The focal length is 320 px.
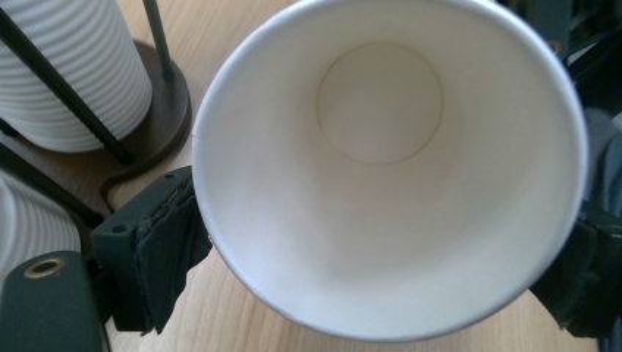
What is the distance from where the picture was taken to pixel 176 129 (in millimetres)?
197

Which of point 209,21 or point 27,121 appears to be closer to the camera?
point 27,121

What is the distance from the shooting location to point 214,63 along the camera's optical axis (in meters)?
0.23

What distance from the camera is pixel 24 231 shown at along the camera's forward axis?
0.12m

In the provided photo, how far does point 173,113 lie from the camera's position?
0.658 ft

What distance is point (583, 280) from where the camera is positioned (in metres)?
0.06

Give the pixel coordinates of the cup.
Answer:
[380, 147]

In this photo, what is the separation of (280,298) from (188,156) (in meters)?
0.15

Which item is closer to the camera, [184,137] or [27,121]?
[27,121]

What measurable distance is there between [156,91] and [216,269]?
0.12 meters

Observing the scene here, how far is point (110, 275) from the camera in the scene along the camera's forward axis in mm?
62

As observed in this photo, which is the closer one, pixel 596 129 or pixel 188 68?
pixel 188 68

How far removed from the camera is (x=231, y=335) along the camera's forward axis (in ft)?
0.54

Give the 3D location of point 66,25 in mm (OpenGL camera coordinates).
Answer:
(-96, 59, -124)

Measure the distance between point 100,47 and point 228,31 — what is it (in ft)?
0.41

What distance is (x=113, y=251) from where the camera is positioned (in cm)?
6.1

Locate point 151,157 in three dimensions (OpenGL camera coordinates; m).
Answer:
(-0.093, 0.011, -0.186)
